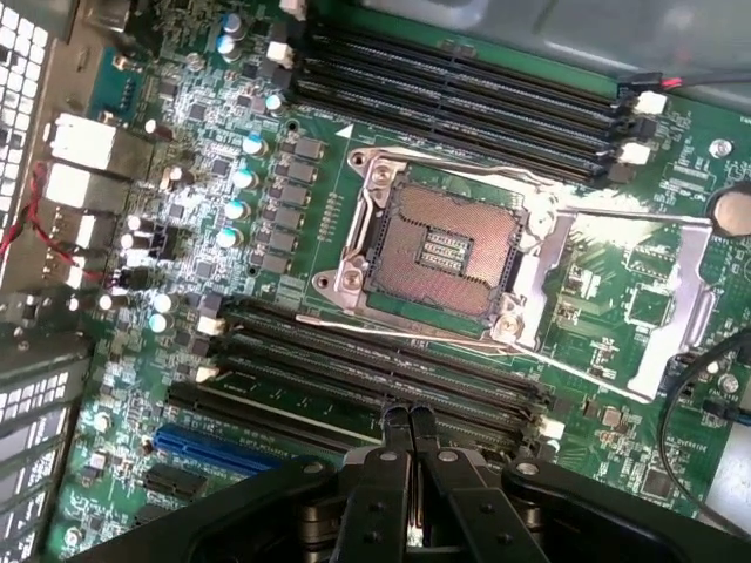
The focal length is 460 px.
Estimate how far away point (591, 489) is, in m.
0.092
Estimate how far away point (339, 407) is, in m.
0.197
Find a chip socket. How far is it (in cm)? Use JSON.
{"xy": [444, 251], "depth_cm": 20.2}
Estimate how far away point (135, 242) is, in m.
0.200
